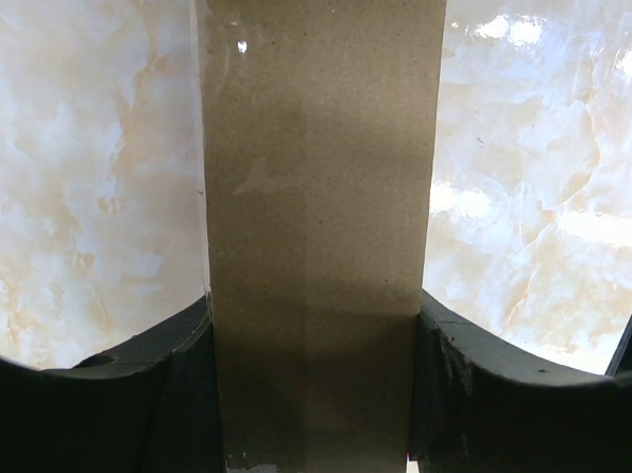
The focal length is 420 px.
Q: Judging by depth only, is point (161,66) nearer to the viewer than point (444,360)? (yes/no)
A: No
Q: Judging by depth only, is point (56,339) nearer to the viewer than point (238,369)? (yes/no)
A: No
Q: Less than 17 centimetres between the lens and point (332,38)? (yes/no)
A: Yes
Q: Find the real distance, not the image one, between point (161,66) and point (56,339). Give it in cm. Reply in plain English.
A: The straight-line distance between point (161,66) and point (56,339) is 13.7 centimetres.
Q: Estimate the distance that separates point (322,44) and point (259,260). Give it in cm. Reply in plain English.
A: Taking depth into account, point (322,44) and point (259,260) are 4.8 centimetres apart.
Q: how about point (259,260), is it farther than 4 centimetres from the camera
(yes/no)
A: Yes
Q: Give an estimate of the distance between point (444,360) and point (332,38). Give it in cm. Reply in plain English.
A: The distance from point (444,360) to point (332,38) is 6.9 centimetres.
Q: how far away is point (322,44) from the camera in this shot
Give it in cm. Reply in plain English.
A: The camera is separated from point (322,44) by 8.3 centimetres.
